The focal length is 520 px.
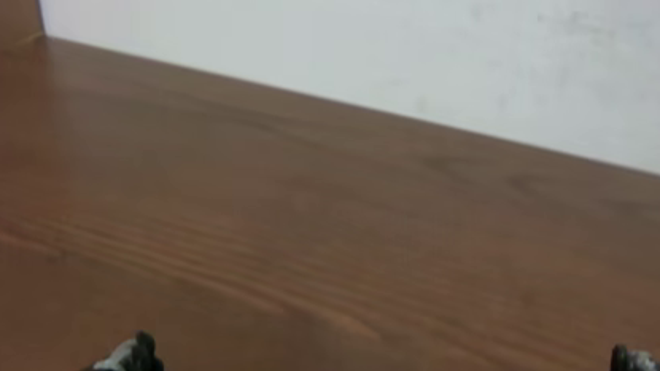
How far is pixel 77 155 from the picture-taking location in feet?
1.545

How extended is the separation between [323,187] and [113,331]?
21.2cm

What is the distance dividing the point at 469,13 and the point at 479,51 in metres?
0.043

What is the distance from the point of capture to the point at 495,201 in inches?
18.70

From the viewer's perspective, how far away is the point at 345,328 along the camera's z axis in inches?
12.75

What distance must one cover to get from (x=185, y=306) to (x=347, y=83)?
375 millimetres

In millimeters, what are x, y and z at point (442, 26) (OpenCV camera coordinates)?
(126, -176, 565)

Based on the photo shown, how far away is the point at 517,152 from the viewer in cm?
57.1

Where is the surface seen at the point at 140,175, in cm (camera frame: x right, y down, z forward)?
(-15.7, -0.8, 45.3)

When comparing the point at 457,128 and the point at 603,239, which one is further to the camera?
the point at 457,128

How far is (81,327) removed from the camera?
0.310m

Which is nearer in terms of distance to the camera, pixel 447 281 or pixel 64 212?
pixel 447 281

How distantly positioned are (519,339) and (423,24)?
373mm

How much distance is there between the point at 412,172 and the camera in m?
0.505

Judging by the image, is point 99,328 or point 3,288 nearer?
point 99,328

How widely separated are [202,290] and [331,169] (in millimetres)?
193

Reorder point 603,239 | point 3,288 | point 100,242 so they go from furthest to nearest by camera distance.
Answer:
point 603,239 > point 100,242 > point 3,288

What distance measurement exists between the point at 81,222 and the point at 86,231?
1.2 cm

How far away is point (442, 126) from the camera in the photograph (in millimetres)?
610

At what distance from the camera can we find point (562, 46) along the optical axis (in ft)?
1.757

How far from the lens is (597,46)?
525 mm

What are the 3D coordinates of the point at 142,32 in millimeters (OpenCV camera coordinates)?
(-231, -190, 676)

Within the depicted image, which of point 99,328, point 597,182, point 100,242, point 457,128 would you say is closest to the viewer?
point 99,328
